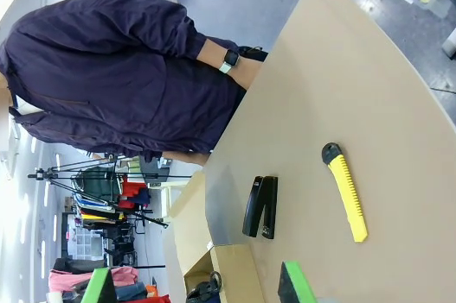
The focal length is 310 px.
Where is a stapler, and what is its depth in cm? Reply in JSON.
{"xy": [262, 207], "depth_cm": 55.8}
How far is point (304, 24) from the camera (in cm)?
47.2
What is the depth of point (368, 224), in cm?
36.4
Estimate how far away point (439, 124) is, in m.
0.262
